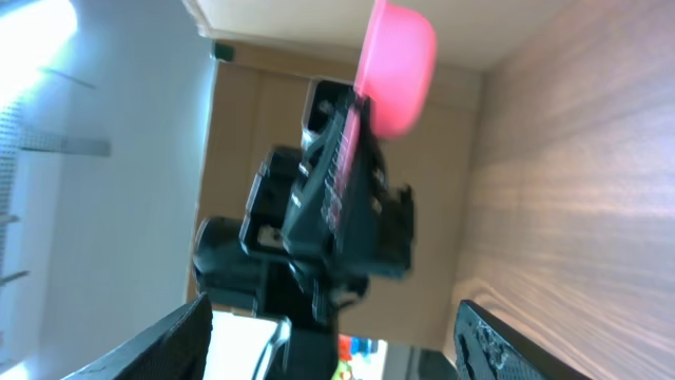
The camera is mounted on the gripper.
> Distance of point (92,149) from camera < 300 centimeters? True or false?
true
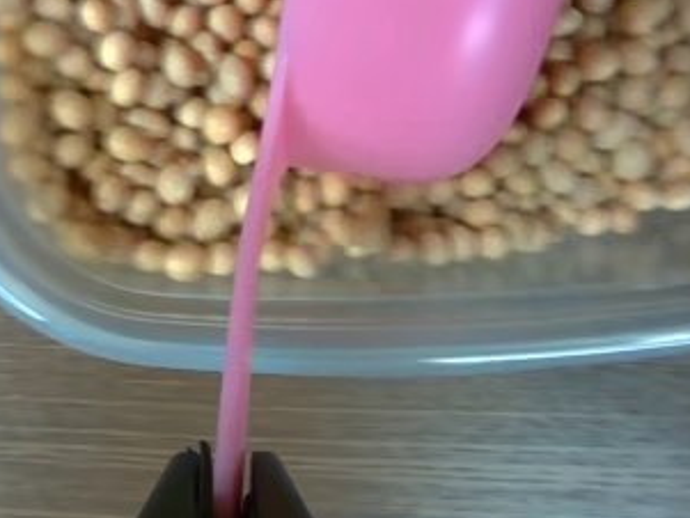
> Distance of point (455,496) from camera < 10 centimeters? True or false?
false
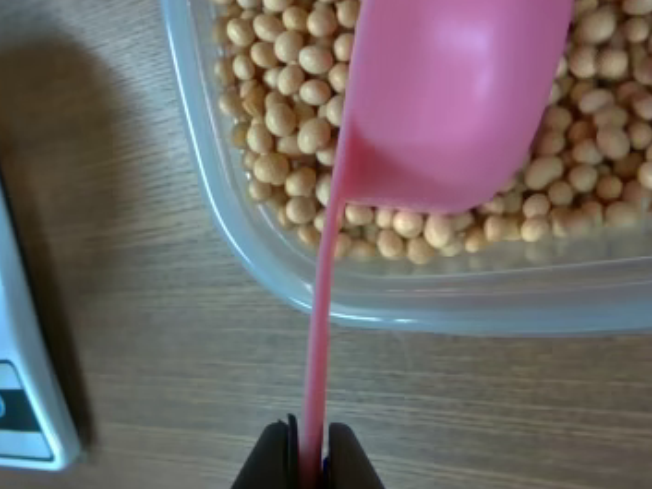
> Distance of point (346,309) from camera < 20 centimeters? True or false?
true
